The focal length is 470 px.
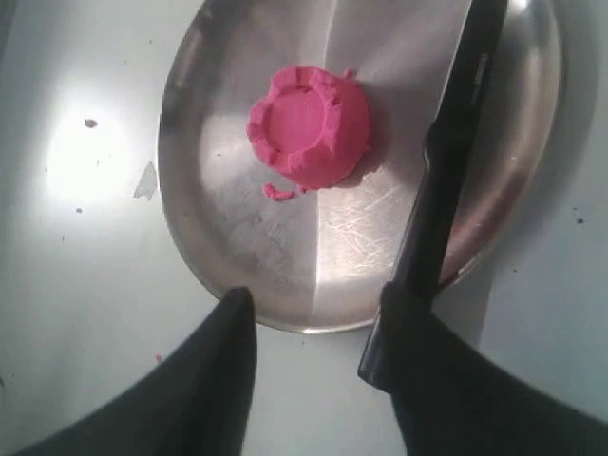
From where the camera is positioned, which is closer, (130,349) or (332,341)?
(332,341)

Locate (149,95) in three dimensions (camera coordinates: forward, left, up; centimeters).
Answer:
(40.5, 13.2, 9.6)

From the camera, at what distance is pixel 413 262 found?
199 millimetres

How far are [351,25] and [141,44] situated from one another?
22.5 centimetres

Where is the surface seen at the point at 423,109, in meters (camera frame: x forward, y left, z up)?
(0.256, -0.066, 0.053)

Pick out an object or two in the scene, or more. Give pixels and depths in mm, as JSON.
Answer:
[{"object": "knife", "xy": [446, 180], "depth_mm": 211}]

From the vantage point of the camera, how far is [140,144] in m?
0.397

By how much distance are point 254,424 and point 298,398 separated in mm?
46

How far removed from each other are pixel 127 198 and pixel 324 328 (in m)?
0.335

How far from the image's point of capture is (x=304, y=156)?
0.826 feet

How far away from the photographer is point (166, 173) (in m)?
0.345

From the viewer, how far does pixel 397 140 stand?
0.260 metres

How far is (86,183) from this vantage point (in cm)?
42.7

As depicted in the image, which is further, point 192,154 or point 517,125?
point 192,154

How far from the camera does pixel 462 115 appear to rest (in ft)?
0.721

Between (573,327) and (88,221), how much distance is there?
0.371 metres

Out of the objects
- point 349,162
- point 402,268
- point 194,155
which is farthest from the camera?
point 194,155

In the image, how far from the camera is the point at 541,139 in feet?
0.716
